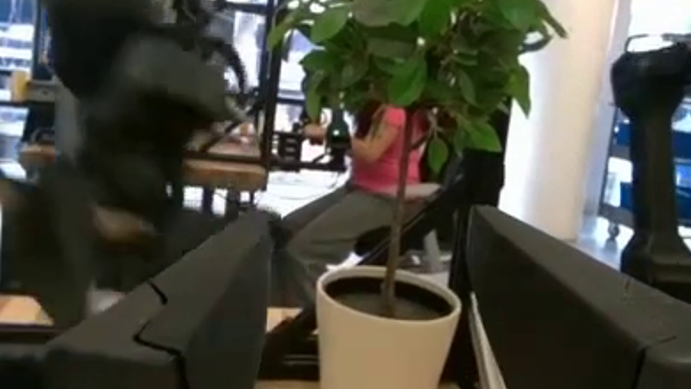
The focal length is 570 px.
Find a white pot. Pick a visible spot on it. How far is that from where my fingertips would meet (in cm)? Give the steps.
Where the fingertips would meet: at (368, 234), depth ≈ 11.0 cm
White pot: at (382, 352), depth ≈ 49.0 cm
Forward = object depth - fingertip depth = 49.0 - 11.0 = 38.0 cm
Right of the fingertips ≈ 4.8 cm
Down from the fingertips ≈ 16.8 cm
Straight-line distance = √(forward² + right² + down²) = √(38.0² + 4.8² + 16.8²) = 41.8 cm
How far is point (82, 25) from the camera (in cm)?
30.2
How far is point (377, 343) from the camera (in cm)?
48.9
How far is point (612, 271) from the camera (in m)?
0.077
